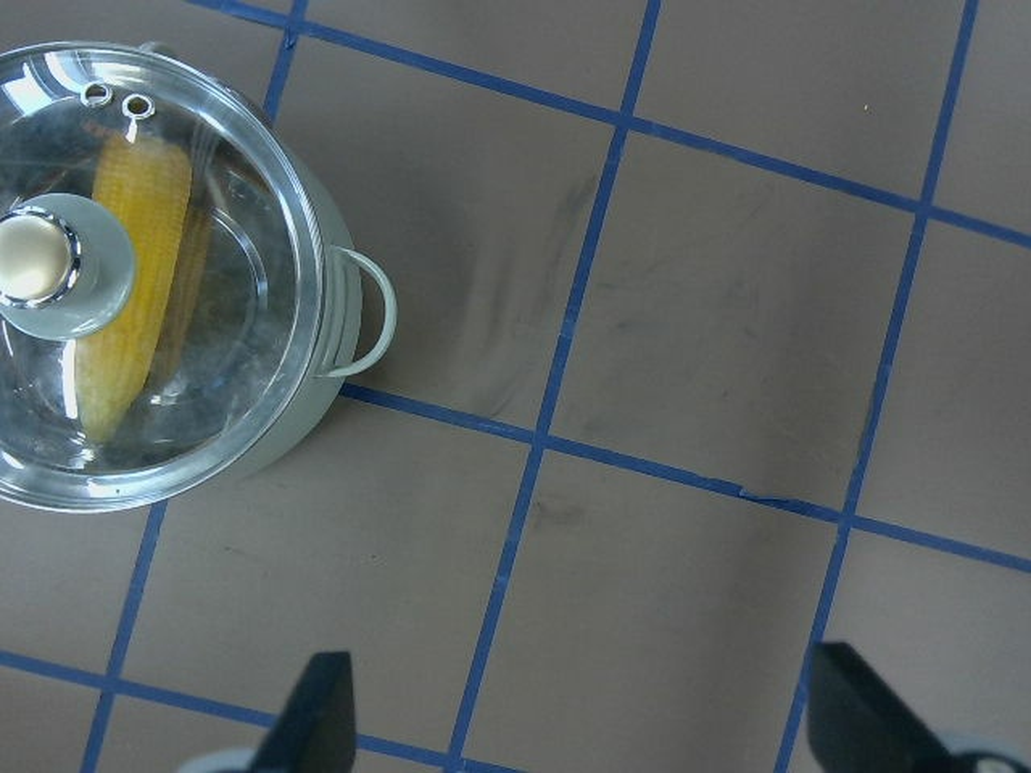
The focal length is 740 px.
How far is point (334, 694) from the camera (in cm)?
13.0
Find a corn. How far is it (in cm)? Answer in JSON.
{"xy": [140, 184], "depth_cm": 42.1}
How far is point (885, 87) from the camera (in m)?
0.550
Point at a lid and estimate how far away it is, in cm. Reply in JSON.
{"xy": [163, 250], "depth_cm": 42.9}
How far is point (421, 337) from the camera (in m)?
0.527
